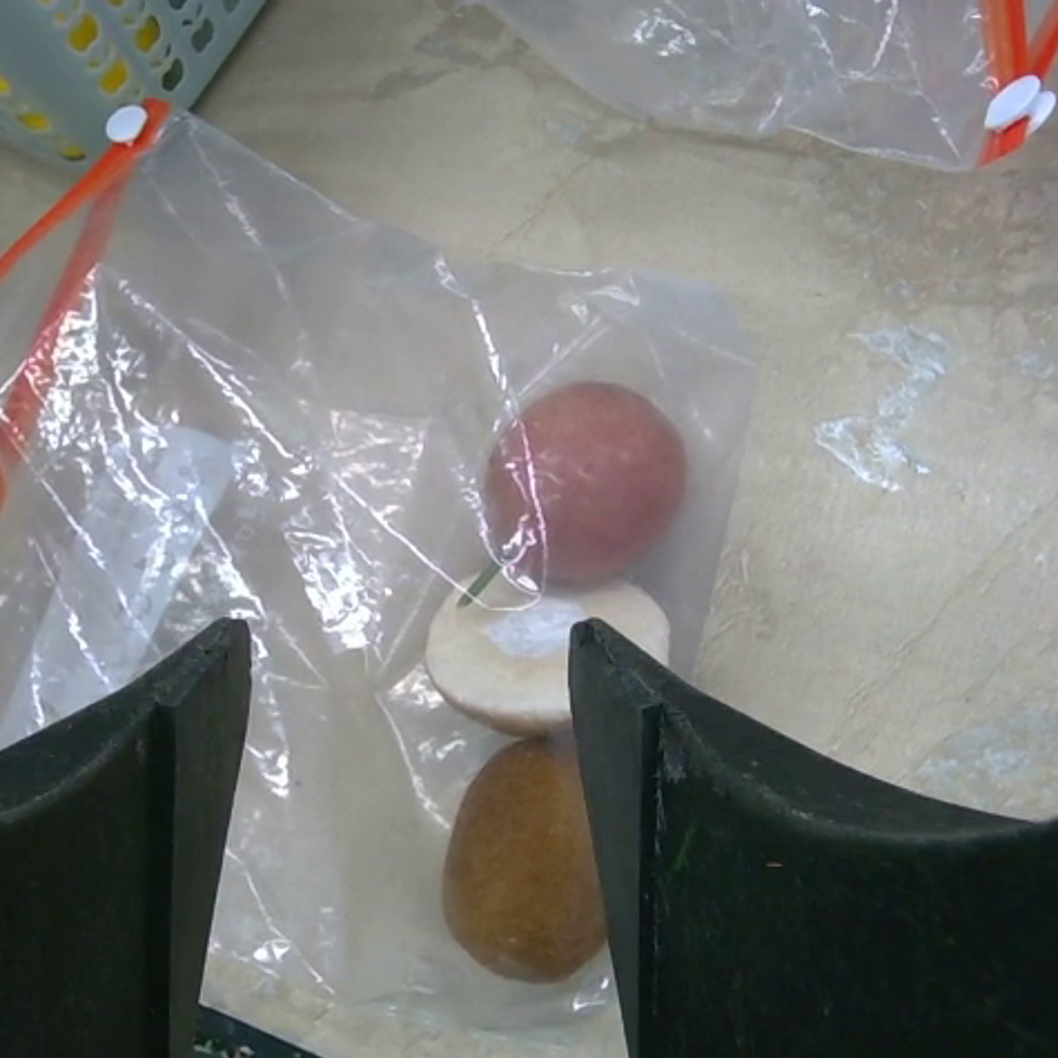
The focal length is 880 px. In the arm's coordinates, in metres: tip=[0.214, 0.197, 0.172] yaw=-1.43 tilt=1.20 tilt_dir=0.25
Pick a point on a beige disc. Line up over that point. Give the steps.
Beige disc: pixel (542, 658)
Where the gripper would land: (513, 710)
Error right in the image ≈ 0.008 m
Error up in the image ≈ 0.015 m
Image right, in the arm's axes = (cos(yaw), sin(yaw)) = (cos(-1.43), sin(-1.43)) = (0.140, -0.990)
Image up, in the arm's axes = (-sin(yaw), cos(yaw)) = (0.990, 0.140)
Move = error right × image right + error up × image up = 0.008 × (0.140, -0.990) + 0.015 × (0.990, 0.140) = (0.016, -0.006) m
Goal = tip + move = (0.214, 0.197) + (0.016, -0.006) = (0.230, 0.191) m
Distance to move = √(0.016² + (-0.006)²) = 0.017 m
Lined up before the move (within 0.02 m)? 0.017 < 0.02, so yes
